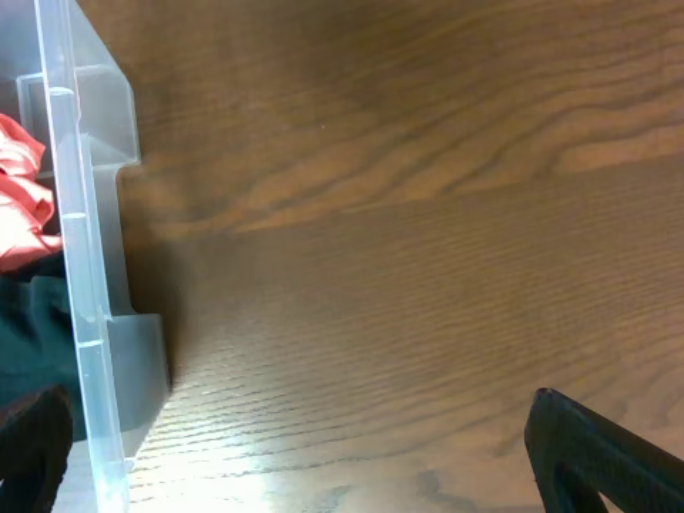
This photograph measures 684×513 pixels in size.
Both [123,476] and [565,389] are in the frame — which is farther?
[565,389]

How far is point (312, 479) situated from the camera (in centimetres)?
31.1

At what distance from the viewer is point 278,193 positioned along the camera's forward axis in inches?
12.35

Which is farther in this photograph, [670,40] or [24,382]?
[670,40]

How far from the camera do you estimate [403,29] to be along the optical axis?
322mm

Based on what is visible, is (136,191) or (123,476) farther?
(136,191)

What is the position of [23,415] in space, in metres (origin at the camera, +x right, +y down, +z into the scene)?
(-0.054, 0.027, 0.073)

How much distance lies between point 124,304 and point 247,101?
0.161 metres

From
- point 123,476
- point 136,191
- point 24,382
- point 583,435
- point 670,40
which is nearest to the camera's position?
point 583,435

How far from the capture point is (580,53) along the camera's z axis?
33.0 cm

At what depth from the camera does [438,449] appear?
0.318 meters

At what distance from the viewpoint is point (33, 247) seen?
0.816 feet

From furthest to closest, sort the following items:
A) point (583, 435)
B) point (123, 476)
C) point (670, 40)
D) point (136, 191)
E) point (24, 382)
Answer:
1. point (670, 40)
2. point (136, 191)
3. point (24, 382)
4. point (123, 476)
5. point (583, 435)

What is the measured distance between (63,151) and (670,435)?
1.311 ft

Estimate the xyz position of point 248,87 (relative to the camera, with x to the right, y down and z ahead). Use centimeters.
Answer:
(-6.5, -11.7, 31.4)

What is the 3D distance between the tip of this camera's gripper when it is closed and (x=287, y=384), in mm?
225

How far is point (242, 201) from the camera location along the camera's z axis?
0.312 metres

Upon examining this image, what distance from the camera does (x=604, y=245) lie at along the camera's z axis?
0.329 m

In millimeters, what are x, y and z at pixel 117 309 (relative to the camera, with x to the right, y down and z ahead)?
(-147, 35, 289)

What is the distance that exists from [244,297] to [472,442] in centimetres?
18.2

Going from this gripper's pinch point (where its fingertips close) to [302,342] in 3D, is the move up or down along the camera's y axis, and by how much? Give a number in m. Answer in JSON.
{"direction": "down", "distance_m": 0.024}

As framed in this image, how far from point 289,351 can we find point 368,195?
11.8 centimetres

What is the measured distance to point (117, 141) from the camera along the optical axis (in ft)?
0.898

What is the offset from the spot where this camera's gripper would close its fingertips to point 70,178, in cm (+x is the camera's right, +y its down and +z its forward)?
(-10.1, -6.6, 8.3)

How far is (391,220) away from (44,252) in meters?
0.216

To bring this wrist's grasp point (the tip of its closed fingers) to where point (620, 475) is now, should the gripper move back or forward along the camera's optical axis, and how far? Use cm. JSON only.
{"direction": "back", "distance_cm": 2.0}

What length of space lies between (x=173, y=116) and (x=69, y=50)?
131 mm
